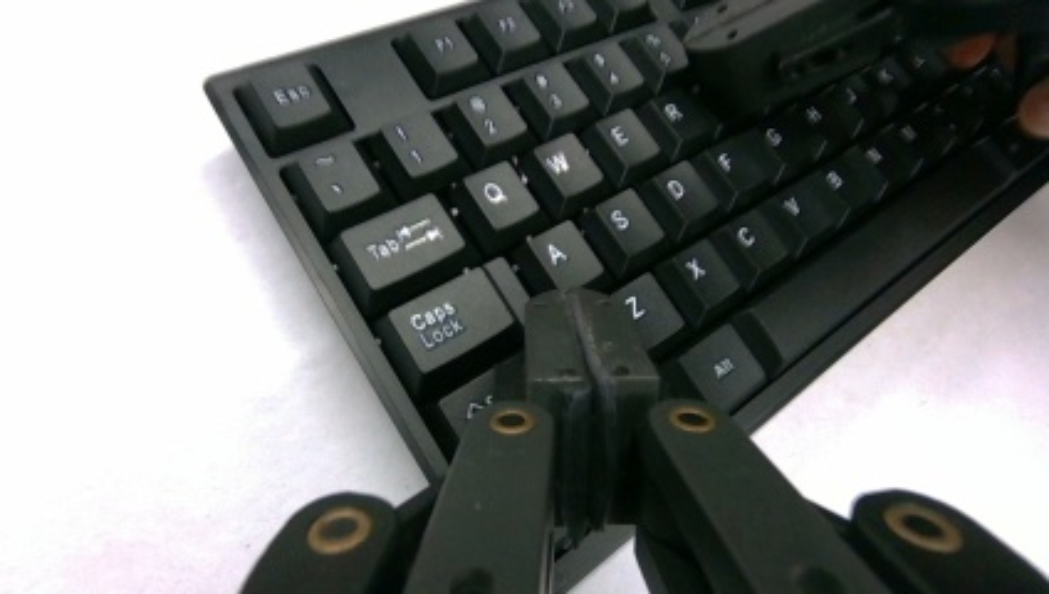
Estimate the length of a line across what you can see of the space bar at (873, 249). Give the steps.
Real size ≈ 1.6 cm
Edge pixels: (857, 229), (894, 276)
Size in the image = sqrt((894 - 857)^2 + (276 - 229)^2) = 60 px
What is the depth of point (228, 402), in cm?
10.8
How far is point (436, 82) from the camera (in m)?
0.12
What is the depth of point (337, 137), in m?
0.12
